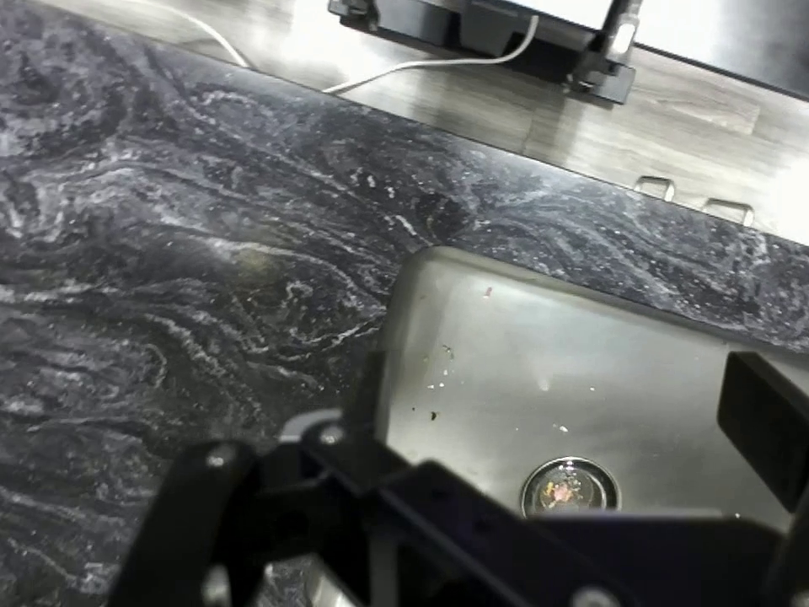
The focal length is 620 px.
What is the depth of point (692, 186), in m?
1.280
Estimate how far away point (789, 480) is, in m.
0.130
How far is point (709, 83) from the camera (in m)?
1.227
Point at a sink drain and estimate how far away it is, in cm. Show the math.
Location: (568, 486)
Edge pixels: (522, 488), (612, 480)
Size in the image = √((612 - 522)² + (488 - 480)²) = 90 px
Physical size ≈ 10.3 cm
Distance from the camera = focal length × physical size / size in the image = 620 × 10.3 / 90 = 71.0 cm
